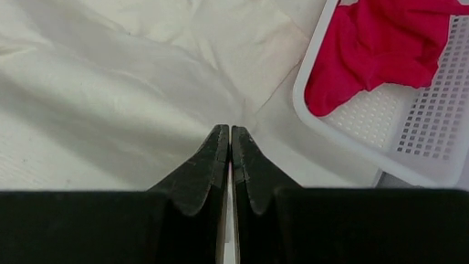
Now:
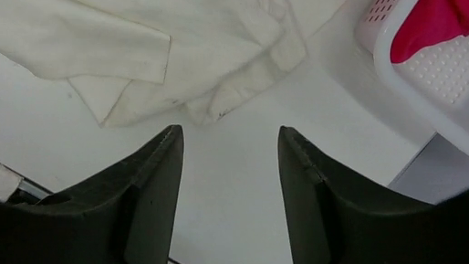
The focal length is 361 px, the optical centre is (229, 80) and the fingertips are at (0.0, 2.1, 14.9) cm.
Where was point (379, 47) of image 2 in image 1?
[295, 100]
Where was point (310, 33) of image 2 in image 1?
[257, 109]
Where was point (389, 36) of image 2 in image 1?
[300, 92]
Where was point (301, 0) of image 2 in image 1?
[246, 86]
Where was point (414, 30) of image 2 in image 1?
[323, 89]
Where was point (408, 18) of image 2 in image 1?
[311, 79]
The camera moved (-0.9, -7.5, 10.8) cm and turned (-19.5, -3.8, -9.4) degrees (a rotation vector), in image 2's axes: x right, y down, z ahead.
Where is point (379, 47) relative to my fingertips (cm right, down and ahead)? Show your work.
Same point in image 1: (295, 100)
Lens distortion: small
Corrected for the turn = (295, 100) rotated by (19.5, 3.8, 9.4) degrees = (329, -12)
Shift in y = -12 - 47 = -59 px
Pixels from centre = -12 - 80 = -92 px
Depth = (focal length · move down - pixels from centre · move ahead) / shift = (361 · (-7.5) - (-92) · 10.8) / (-59) = (-2707.5 - (-993.6)) / (-59) = -1713.9 / (-59) = 29.0 cm
Right of the camera = (x - centre x) · depth / focal length = (379 - 229) · 29.0 / 361 = 12.0 cm
Down from the camera = (y - centre y) · depth / focal length = (47 - 80) · 29.0 / 361 = -2.7 cm
Offset = (right, down, depth) - fingertips = (12.0, -2.7, 29.0) - (0.0, 2.1, 14.9) = (12.0, -4.8, 14.1) cm
Between the fingers? no
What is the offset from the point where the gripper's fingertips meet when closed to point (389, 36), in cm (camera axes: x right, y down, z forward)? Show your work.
Same point in image 1: (300, 92)
Lens distortion: small
Corrected for the turn = (300, 92) rotated by (19.5, 3.8, 9.4) degrees = (336, -20)
Shift in y = -20 - 36 = -56 px
Pixels from centre = -20 - 80 = -100 px
Depth = (focal length · move down - pixels from centre · move ahead) / shift = (361 · (-7.5) - (-100) · 10.8) / (-56) = (-2707.5 - (-1080)) / (-56) = -1627.5 / (-56) = 29.1 cm
Right of the camera = (x - centre x) · depth / focal length = (389 - 229) · 29.1 / 361 = 12.9 cm
Down from the camera = (y - centre y) · depth / focal length = (36 - 80) · 29.1 / 361 = -3.5 cm
Offset = (right, down, depth) - fingertips = (12.9, -3.5, 29.1) - (0.0, 2.1, 14.9) = (12.9, -5.6, 14.2) cm
Between the fingers? no
